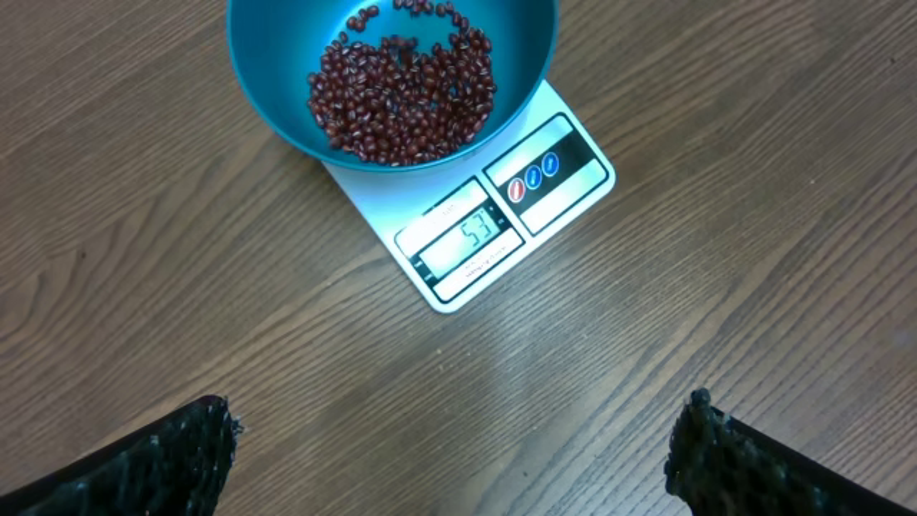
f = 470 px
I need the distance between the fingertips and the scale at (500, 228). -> 0.217 m
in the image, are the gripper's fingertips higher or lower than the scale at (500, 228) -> lower
